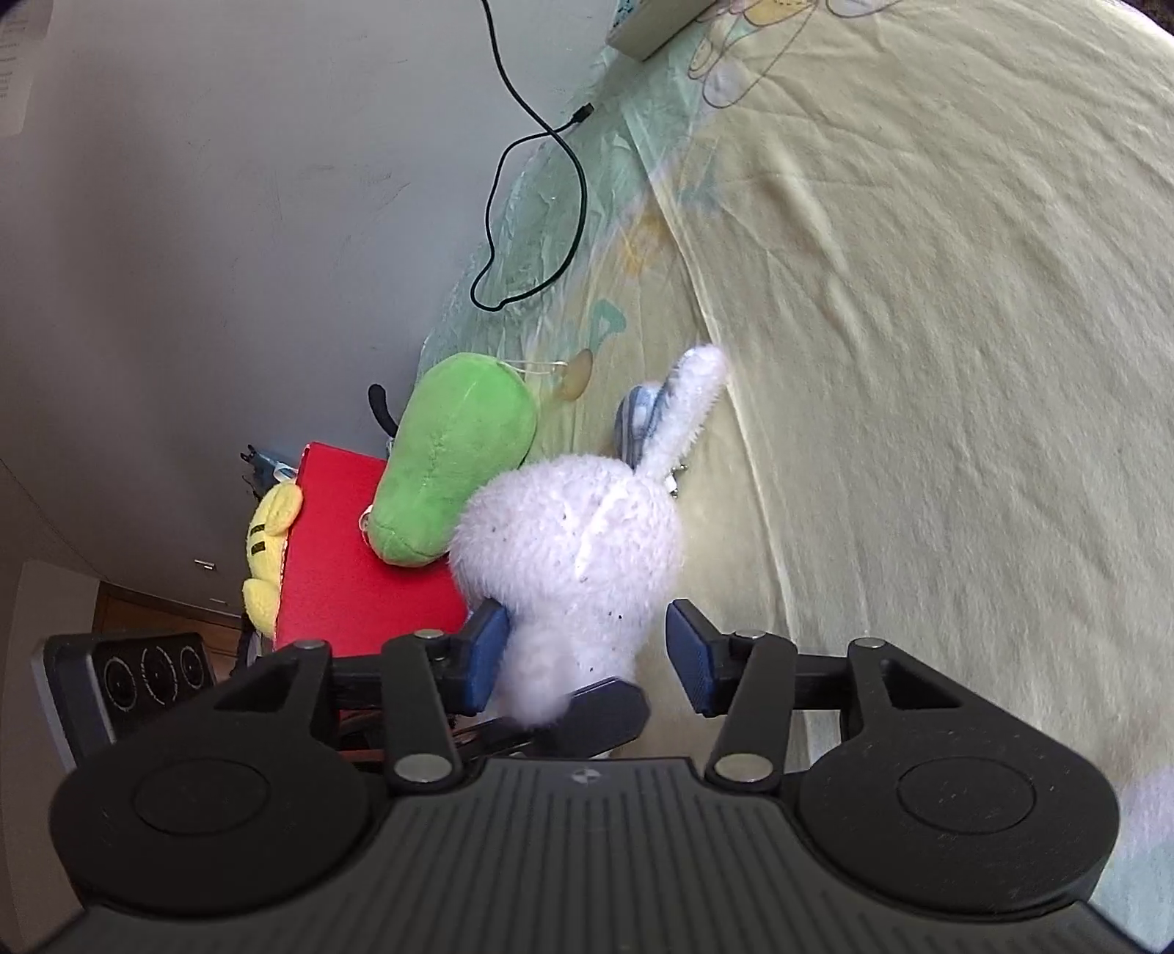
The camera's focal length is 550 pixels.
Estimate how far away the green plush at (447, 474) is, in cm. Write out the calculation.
Actual size ≈ 12.6 cm
Edge pixels: (409, 565), (496, 359)
Size in the image = √((496 - 409)² + (565 - 359)²) = 224 px
Distance = focal length · actual size / size in the image = 550 · 12.6 / 224 = 30.9 cm
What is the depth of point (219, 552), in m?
1.536
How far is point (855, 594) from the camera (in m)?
0.122
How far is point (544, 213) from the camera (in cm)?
42.8
